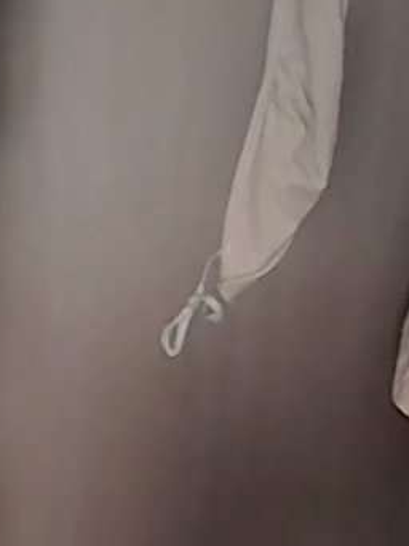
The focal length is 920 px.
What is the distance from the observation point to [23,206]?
99.1cm

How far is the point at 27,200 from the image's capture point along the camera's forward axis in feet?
3.247

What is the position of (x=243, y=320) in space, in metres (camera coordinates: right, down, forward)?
(0.044, 0.053, 1.040)

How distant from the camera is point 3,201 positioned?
0.991 m

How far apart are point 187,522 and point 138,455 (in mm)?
103

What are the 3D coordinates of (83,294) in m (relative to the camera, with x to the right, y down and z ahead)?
(-0.136, 0.024, 1.027)

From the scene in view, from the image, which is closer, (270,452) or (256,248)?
(256,248)

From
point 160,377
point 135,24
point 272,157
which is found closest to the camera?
point 272,157

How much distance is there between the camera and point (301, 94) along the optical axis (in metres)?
0.526

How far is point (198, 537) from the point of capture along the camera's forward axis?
109.5cm

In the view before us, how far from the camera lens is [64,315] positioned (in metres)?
1.033

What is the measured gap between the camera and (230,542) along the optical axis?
42.98 inches

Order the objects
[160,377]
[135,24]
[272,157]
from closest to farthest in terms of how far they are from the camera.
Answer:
1. [272,157]
2. [135,24]
3. [160,377]

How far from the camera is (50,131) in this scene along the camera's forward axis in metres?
0.976

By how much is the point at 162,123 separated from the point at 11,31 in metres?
0.182

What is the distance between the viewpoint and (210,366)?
1.047 meters

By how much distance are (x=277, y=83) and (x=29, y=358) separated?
60.7 cm

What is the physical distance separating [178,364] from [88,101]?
309 millimetres

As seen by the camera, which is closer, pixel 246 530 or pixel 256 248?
pixel 256 248

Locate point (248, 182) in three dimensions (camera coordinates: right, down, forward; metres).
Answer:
(0.025, -0.052, 0.538)

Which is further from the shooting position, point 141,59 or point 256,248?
point 141,59

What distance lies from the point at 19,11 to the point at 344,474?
0.619 m

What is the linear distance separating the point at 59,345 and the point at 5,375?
74 mm
